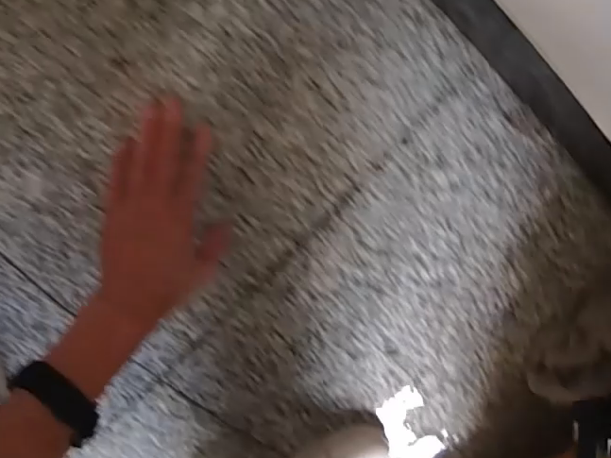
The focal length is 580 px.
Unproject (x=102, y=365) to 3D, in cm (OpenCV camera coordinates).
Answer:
(-13.0, 9.4, 35.6)

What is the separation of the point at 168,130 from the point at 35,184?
132 mm

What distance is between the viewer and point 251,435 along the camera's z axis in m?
0.57

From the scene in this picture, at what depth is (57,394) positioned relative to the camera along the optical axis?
33.7cm

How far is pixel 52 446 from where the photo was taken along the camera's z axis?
0.32 m

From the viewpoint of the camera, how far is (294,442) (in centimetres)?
57.4

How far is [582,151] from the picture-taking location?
0.49 m

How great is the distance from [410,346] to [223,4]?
13.89 inches

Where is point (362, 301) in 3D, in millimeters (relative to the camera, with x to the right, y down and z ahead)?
(51, 66, 519)

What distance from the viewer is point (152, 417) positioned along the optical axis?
548 mm

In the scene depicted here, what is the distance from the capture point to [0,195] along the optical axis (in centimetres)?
44.8

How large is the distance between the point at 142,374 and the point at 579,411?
1.344 ft

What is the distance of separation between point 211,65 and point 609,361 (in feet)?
1.56

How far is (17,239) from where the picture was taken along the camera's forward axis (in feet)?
1.53

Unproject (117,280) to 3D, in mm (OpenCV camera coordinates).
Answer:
(-129, 39, 387)

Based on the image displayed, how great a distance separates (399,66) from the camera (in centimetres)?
44.1
